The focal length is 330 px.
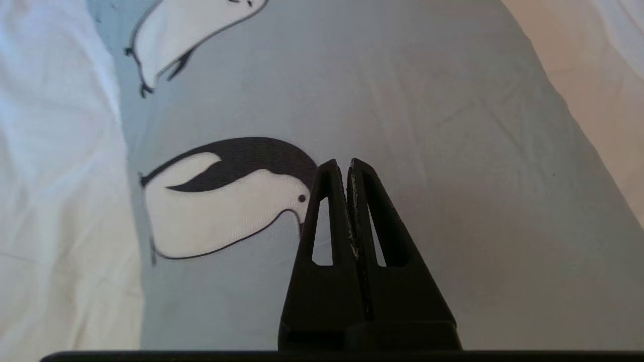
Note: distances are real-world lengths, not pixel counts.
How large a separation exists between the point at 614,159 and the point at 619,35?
0.480 feet

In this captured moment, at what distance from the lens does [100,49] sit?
354mm

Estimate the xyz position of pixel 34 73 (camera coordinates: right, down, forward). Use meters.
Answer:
(-0.312, -0.120, 0.347)

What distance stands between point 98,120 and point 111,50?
0.281 feet

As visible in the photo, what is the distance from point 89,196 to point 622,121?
0.52m

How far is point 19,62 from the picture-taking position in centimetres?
35.2

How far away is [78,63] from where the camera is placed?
35.0cm

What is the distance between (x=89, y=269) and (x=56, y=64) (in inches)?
9.10

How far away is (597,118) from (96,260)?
1.630 feet

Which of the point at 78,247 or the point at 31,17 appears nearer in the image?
the point at 78,247

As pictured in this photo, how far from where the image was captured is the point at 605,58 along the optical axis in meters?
0.33

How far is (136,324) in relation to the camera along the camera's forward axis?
0.915ft

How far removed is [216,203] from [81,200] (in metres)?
0.22

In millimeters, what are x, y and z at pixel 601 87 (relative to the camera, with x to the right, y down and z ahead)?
(284, -97, 323)

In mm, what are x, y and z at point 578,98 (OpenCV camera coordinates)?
(258, -85, 321)

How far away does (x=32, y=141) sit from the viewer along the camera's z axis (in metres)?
0.33

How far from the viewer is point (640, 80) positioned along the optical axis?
1.064ft

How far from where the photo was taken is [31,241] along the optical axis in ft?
0.98

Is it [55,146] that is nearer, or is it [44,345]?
[44,345]

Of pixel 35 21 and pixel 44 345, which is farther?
pixel 35 21

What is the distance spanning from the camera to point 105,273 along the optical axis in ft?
0.95
